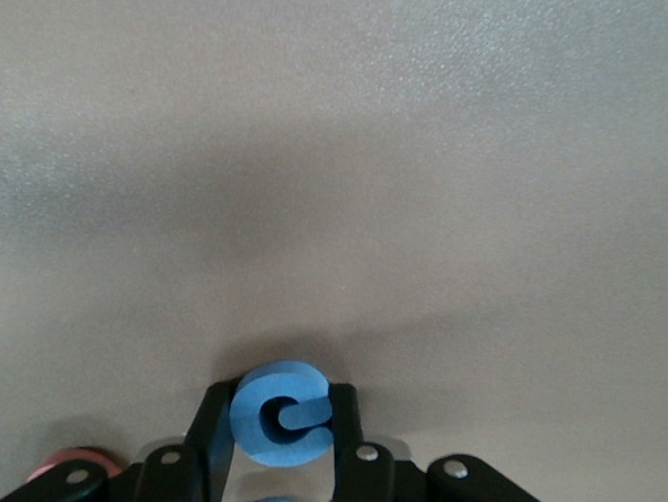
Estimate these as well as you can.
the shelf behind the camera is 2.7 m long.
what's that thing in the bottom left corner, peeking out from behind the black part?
it's something reddish with a curved edge, mostly hidden so i can't tell exactly what it is.
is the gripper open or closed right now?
it's partly open, with its fingers on either side of an object.
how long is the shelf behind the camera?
2.7 m
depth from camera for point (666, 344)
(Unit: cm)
The depth is 15.9 cm.
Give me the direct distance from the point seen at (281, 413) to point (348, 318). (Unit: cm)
Around 3.4 cm.
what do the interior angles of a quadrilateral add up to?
they add up to 360 degrees.
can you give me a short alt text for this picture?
a black gripper at the bottom edge of the view, with a blue letter-like shape between its fingers over a plain greyish surface.
